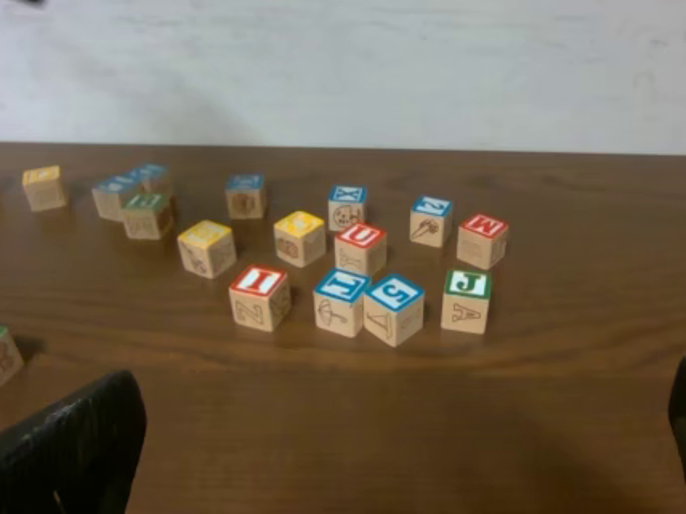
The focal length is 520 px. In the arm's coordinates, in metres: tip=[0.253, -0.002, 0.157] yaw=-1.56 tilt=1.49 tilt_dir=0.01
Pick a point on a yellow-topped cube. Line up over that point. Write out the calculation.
Yellow-topped cube: at (298, 231)
Where the gripper would land: below the picture
Offset right in the picture ≈ -0.075 m
Offset up in the picture ≈ 0.280 m
Picture right, in the arm's axes = (cos(yaw), sin(yaw)) = (cos(-1.56), sin(-1.56)) = (0.011, -1.000)
Picture up, in the arm's axes = (-sin(yaw), cos(yaw)) = (1.000, 0.011)
Move = offset right × picture right + offset up × picture up = -0.075 × (0.011, -1.000) + 0.280 × (1.000, 0.011) = (0.279, 0.078) m
Target = tip + move = (0.253, -0.002) + (0.279, 0.078) = (0.532, 0.076) m
Distance to move = √(0.279² + 0.078²) = 0.290 m
Lined up to begin with (within 0.02 m)? 0.290 ≥ 0.02, so no
